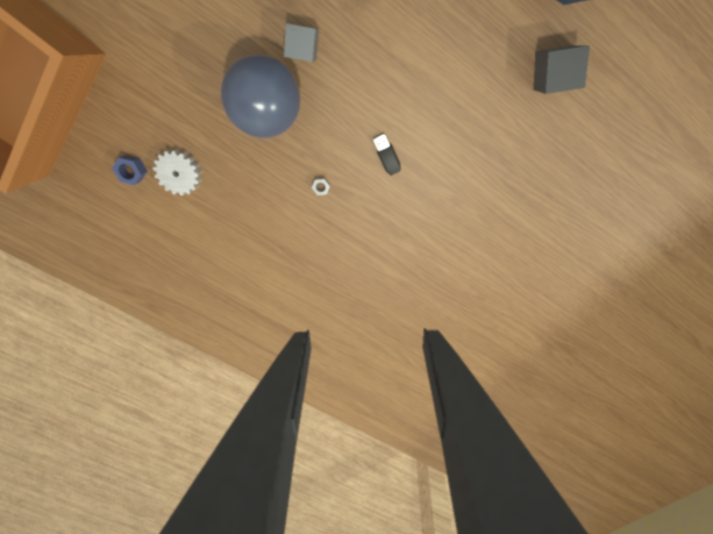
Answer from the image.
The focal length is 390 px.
Give me the depth of the bin @ (20, 80).
1. 1726 mm
2. 619 mm
3. 1034 mm
4. 371 mm
4.

distance pixel (158, 360) and the gear @ (178, 171)
1. 1353 mm
2. 2822 mm
1.

For this image, determine the depth of pixel (403, 193).
1. 212 mm
2. 111 mm
3. 782 mm
4. 407 mm
4.

Is pixel (608, 136) farther from the camera than the ball @ (259, 95), or is it the other way around?
1. pixel (608, 136)
2. the ball @ (259, 95)
1.

The plug @ (387, 155) from the nut @ (321, 180), distance?
1. 71 mm
2. 288 mm
3. 113 mm
4. 181 mm
1.

What is the depth value of the plug @ (387, 155)?
1. 212 mm
2. 382 mm
2.

Find the distance between the gear @ (178, 171) and the camera.
1. 396 mm
2. 703 mm
1.

What's the camera depth reading for the block @ (301, 42)?
1. 172 mm
2. 323 mm
2.

